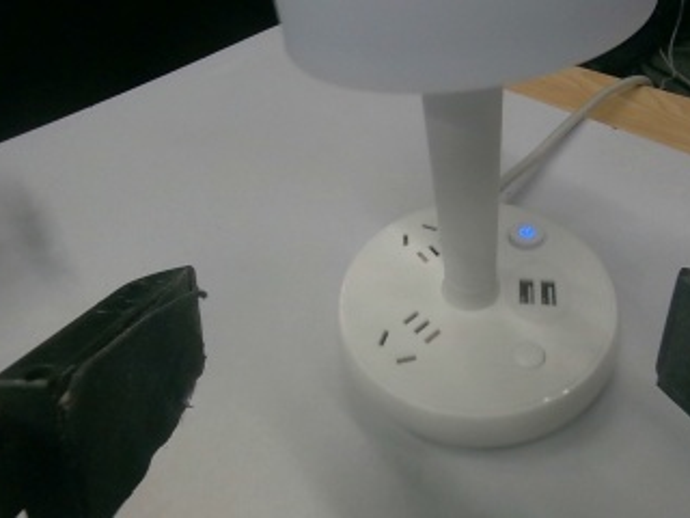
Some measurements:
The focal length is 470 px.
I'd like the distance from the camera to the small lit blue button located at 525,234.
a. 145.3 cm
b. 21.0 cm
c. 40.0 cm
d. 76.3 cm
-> b
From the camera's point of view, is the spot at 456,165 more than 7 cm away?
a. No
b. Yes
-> b
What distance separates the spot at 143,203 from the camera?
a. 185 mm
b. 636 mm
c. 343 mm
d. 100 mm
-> c
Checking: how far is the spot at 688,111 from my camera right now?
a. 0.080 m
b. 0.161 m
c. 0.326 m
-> c
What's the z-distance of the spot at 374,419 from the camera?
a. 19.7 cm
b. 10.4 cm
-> a
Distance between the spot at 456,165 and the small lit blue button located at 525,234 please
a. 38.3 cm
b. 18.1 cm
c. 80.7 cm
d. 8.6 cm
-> d
